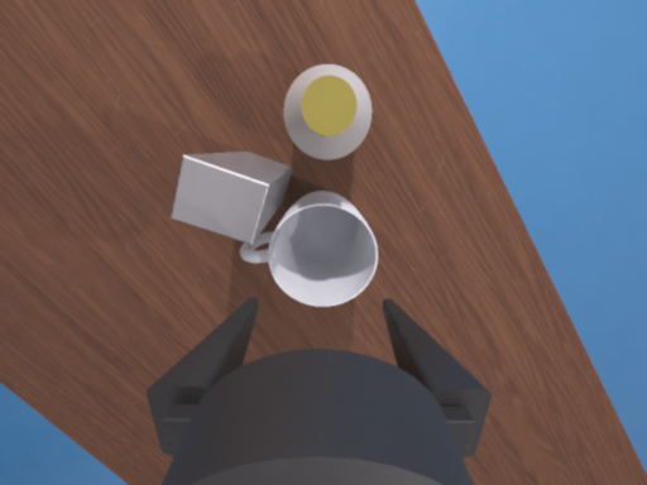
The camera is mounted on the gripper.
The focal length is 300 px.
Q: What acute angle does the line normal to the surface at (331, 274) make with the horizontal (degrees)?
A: 3 deg
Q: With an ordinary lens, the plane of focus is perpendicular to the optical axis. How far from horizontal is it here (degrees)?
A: 18 deg
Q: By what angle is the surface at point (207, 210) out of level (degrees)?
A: 0 deg
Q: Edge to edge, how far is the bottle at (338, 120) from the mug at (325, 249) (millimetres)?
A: 30 mm
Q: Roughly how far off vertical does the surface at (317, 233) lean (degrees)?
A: 90 deg
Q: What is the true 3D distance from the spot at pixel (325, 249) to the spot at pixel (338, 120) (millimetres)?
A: 169 mm
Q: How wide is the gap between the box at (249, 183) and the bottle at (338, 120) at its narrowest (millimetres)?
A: 22 mm
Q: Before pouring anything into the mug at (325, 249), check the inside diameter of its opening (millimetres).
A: 79 mm
